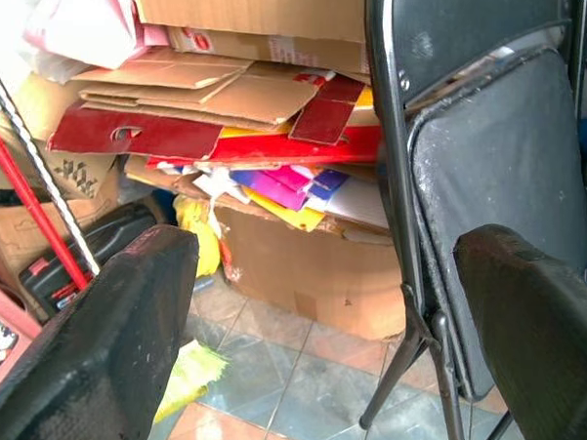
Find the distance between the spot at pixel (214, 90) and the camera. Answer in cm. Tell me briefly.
In camera coordinates, the spot at pixel (214, 90) has a depth of 53.2cm.
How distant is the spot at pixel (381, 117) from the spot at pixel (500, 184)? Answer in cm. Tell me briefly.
The estimated distance from the spot at pixel (381, 117) to the spot at pixel (500, 184) is 20.2cm.
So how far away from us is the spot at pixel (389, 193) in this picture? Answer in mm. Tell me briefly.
The z-distance from the camera to the spot at pixel (389, 193) is 374mm.
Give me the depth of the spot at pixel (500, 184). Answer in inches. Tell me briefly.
The camera is separated from the spot at pixel (500, 184) by 17.8in.
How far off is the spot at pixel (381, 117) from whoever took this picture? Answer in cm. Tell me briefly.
Along the camera's viewing axis, the spot at pixel (381, 117) is 34.0cm out.
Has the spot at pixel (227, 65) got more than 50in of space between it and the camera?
no
